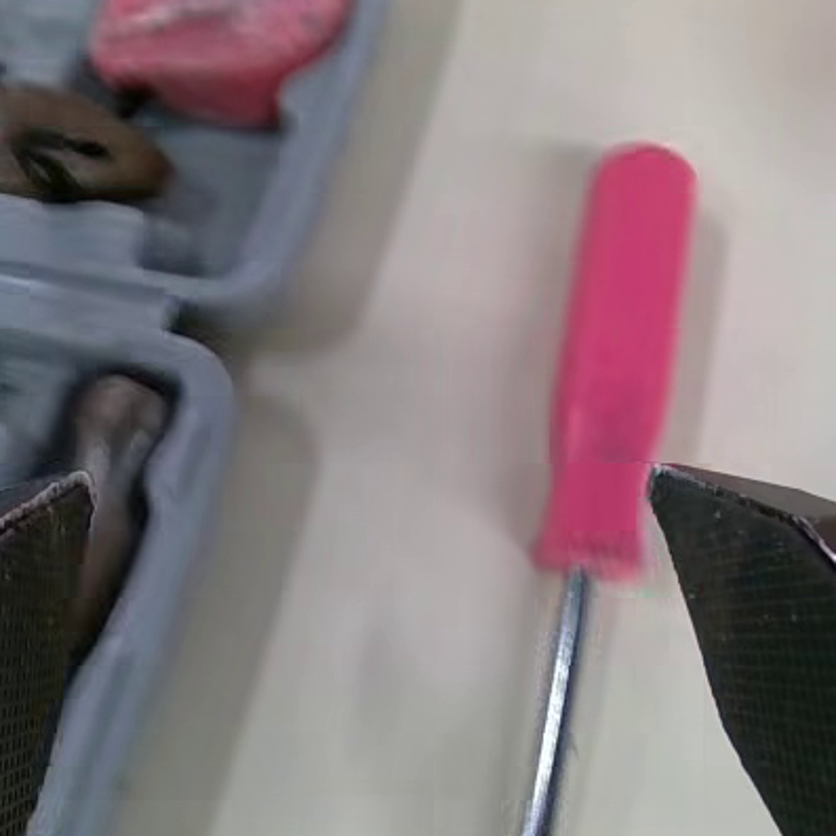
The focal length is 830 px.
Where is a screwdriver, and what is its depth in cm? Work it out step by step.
Pixel: (615, 377)
Edges: (540, 533), (644, 550)
Size in pixels = sqrt((644 - 540)^2 + (550 - 533)^2) = 105 px
Physical size ≈ 1.7 cm
Depth = focal length * physical size / size in pixels = 830 * 1.7 / 105 = 13.4 cm
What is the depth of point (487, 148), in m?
0.177
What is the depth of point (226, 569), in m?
0.149
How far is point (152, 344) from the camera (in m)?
0.153
